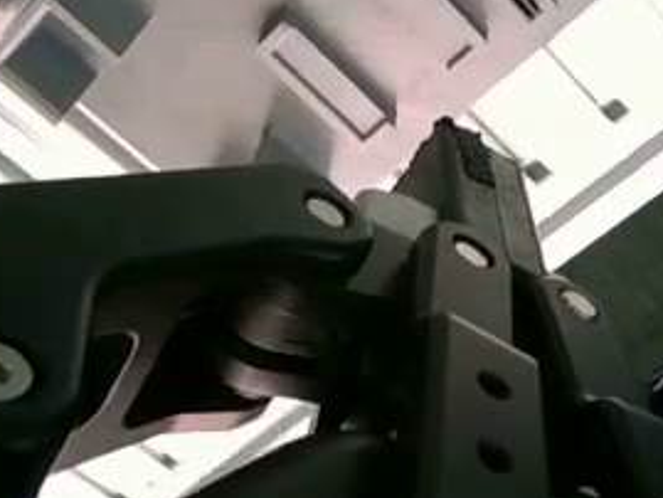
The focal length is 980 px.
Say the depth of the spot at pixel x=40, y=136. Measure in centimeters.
40.6 cm
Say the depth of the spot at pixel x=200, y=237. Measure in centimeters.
10.5 cm
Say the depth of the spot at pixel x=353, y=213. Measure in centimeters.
12.1 cm
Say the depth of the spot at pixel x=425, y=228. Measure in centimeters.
13.7 cm
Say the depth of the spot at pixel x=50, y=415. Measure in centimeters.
7.8 cm
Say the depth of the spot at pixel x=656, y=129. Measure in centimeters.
37.9 cm
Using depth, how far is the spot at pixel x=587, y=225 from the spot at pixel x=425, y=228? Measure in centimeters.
28.3 cm
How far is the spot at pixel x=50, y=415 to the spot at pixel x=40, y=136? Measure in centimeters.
34.7 cm
